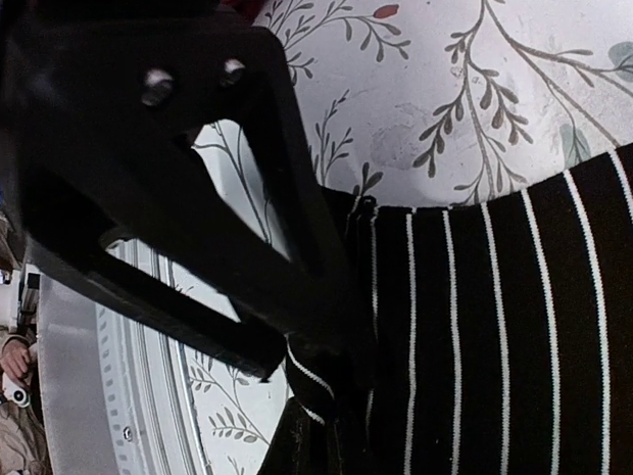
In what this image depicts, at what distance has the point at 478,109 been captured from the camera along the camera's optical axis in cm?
8.8

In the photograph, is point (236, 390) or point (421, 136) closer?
point (421, 136)

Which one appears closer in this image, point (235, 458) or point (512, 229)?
point (512, 229)

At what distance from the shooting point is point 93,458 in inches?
8.95

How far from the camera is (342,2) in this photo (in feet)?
0.428

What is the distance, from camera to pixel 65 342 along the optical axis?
0.307 metres

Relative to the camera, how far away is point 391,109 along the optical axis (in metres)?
0.106

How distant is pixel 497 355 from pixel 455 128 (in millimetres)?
63

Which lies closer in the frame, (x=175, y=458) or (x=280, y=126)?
(x=280, y=126)

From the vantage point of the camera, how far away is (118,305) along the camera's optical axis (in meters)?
0.075

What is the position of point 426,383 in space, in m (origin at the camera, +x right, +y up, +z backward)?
(0.027, -0.035, -0.077)

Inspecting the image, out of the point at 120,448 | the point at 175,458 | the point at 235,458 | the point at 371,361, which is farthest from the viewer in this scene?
the point at 120,448

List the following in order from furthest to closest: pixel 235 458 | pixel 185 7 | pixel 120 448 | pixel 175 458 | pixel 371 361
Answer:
pixel 120 448, pixel 175 458, pixel 235 458, pixel 371 361, pixel 185 7

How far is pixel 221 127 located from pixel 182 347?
0.368 ft

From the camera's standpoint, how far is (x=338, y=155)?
0.117 meters

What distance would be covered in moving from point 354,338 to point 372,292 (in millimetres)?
18

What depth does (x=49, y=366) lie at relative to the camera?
36.9cm

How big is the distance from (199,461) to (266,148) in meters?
0.146

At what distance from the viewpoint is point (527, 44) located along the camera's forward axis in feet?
0.261

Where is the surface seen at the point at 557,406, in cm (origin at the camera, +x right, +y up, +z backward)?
(5.1, -3.6, -5.5)

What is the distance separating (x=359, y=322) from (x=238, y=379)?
0.243 feet

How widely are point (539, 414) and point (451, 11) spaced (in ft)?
0.401

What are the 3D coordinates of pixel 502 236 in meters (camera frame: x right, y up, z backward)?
(0.043, 0.000, -0.073)
